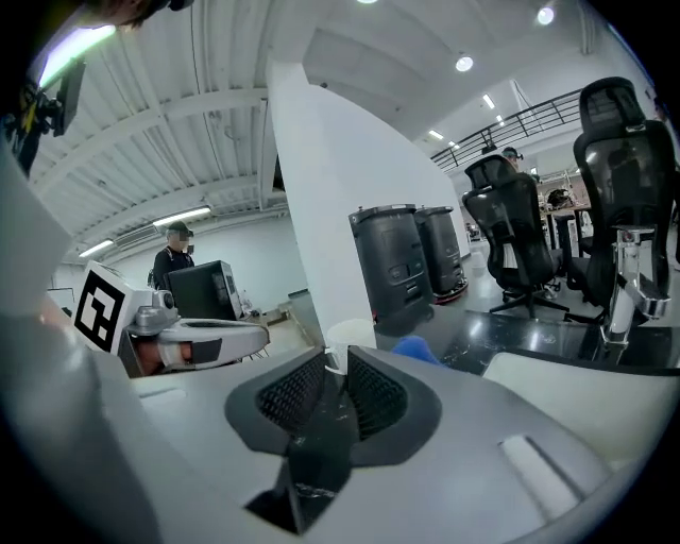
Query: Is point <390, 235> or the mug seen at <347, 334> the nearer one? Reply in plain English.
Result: Comparing point <390, 235> with the mug seen at <347, 334>, the nearer to the camera is the mug seen at <347, 334>.
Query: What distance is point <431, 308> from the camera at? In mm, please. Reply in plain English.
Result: The estimated depth of point <431, 308> from the camera is 421 mm.
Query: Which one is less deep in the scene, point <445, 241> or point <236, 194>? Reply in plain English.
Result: Looking at point <445, 241> and point <236, 194>, the camera sits closer to point <445, 241>.
